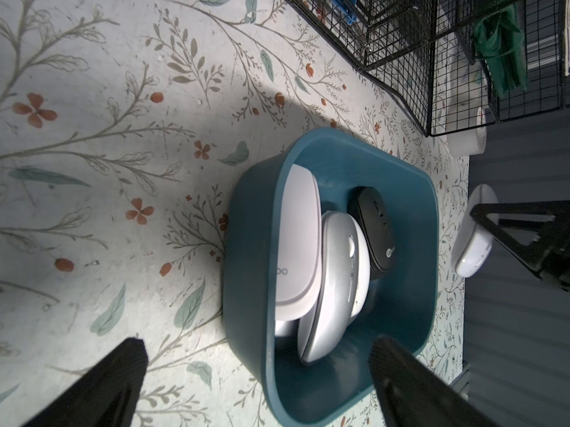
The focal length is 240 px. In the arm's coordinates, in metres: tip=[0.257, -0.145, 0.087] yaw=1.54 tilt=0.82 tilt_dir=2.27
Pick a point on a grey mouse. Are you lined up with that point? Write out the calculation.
Grey mouse: pixel (322, 325)
Where the gripper would land if it went straight down: (182, 301)
Error right in the image ≈ 0.081 m
Error up in the image ≈ -0.020 m
Image right, in the arm's axes = (cos(yaw), sin(yaw)) = (cos(1.54), sin(1.54)) = (0.031, 1.000)
Image up, in the arm's axes = (-sin(yaw), cos(yaw)) = (-1.000, 0.031)
Move = error right · image right + error up · image up = 0.081 · (0.031, 1.000) + (-0.020) · (-1.000, 0.031) = (0.023, 0.080) m
Goal = tip + move = (0.257, -0.145) + (0.023, 0.080) = (0.280, -0.065) m
Length of the move = √(0.023² + 0.080²) = 0.083 m
Lined up (within 0.02 m)? 0.083 ≥ 0.02, so no
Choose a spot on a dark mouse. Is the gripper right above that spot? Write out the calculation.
Dark mouse: pixel (365, 206)
Where the gripper would land if it went straight down: (182, 301)
Error right in the image ≈ 0.191 m
Error up in the image ≈ 0.062 m
Image right, in the arm's axes = (cos(yaw), sin(yaw)) = (cos(1.54), sin(1.54)) = (0.031, 1.000)
Image up, in the arm's axes = (-sin(yaw), cos(yaw)) = (-1.000, 0.031)
Move = error right · image right + error up · image up = 0.191 · (0.031, 1.000) + 0.062 · (-1.000, 0.031) = (-0.056, 0.193) m
Goal = tip + move = (0.257, -0.145) + (-0.056, 0.193) = (0.201, 0.048) m
Length of the move = √((-0.056)² + 0.193²) = 0.201 m
Lined up (within 0.02 m)? 0.201 ≥ 0.02, so no
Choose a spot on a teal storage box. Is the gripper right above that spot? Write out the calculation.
Teal storage box: pixel (310, 395)
Where the gripper would land if it went straight down: (182, 301)
Error right in the image ≈ 0.067 m
Error up in the image ≈ -0.058 m
Image right, in the arm's axes = (cos(yaw), sin(yaw)) = (cos(1.54), sin(1.54)) = (0.031, 1.000)
Image up, in the arm's axes = (-sin(yaw), cos(yaw)) = (-1.000, 0.031)
Move = error right · image right + error up · image up = 0.067 · (0.031, 1.000) + (-0.058) · (-1.000, 0.031) = (0.060, 0.065) m
Goal = tip + move = (0.257, -0.145) + (0.060, 0.065) = (0.317, -0.080) m
Length of the move = √(0.060² + 0.065²) = 0.088 m
Lined up (within 0.02 m)? 0.088 ≥ 0.02, so no
